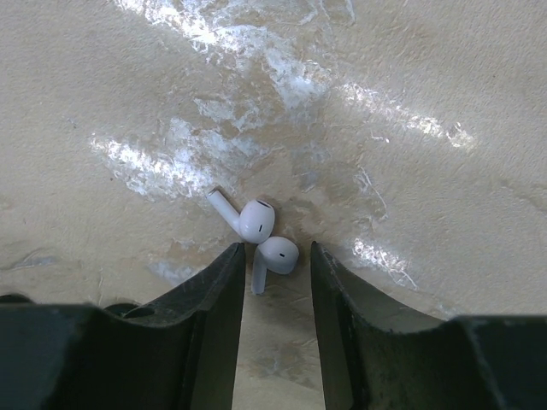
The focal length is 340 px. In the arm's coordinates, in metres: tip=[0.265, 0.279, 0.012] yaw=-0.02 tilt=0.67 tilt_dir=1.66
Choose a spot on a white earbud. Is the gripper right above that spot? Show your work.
White earbud: at (276, 255)
Going straight down, the gripper lands at: (277, 250)
Error right in the picture ~ 0.001 m
Error up in the picture ~ -0.001 m
Picture right, in the arm's axes = (cos(yaw), sin(yaw)) = (cos(-0.02), sin(-0.02)) = (1.000, -0.020)
Picture up, in the arm's axes = (-sin(yaw), cos(yaw)) = (0.020, 1.000)
Move = error right * picture right + error up * picture up = 0.001 * (1.000, -0.020) + (-0.001) * (0.020, 1.000) = (0.001, -0.001) m
Target = tip + move = (0.265, 0.279) + (0.001, -0.001) = (0.266, 0.278) m
Length of the move = sqrt(0.001**2 + (-0.001)**2) = 0.001 m
Lined up (within 0.02 m)? 0.001 < 0.02, so yes
